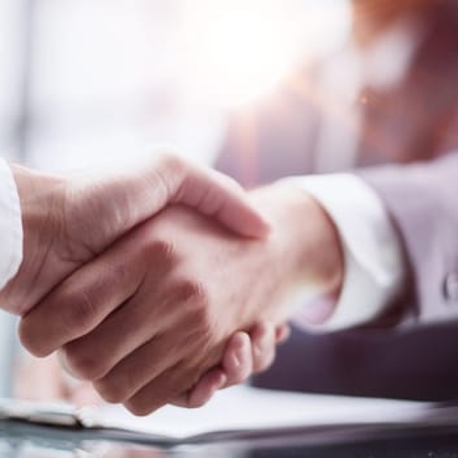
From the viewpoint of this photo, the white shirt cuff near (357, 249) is 60.5 centimetres away.
